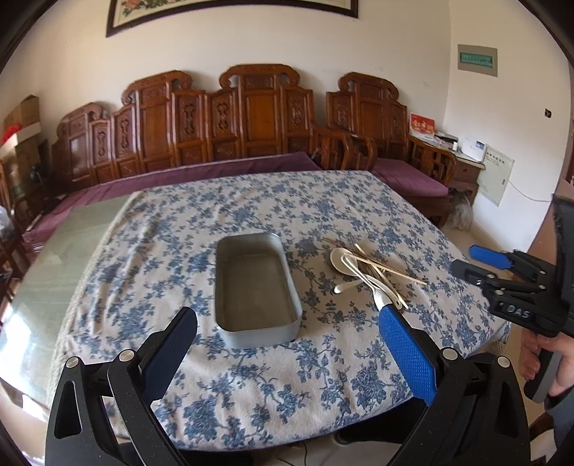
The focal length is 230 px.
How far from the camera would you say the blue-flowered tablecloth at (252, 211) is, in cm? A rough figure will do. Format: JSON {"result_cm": 61}
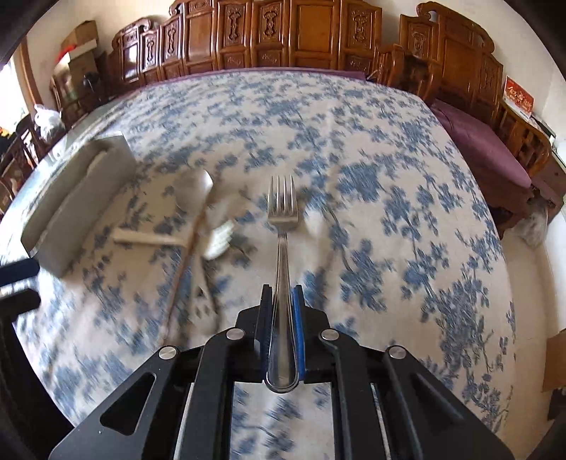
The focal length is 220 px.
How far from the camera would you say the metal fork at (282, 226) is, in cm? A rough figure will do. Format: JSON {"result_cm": 18}
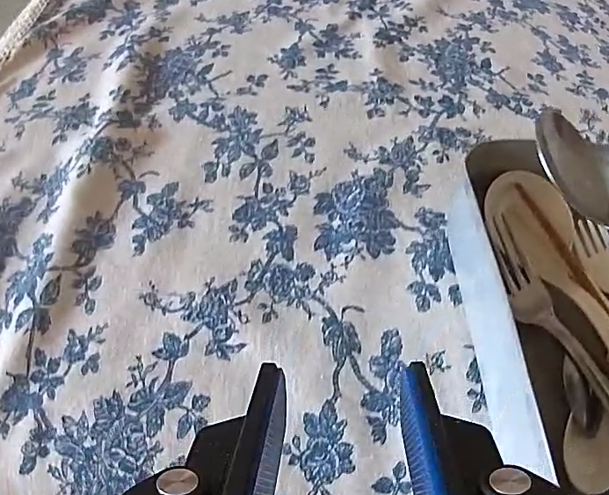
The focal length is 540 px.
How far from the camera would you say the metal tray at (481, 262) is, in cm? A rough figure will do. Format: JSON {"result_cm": 24}
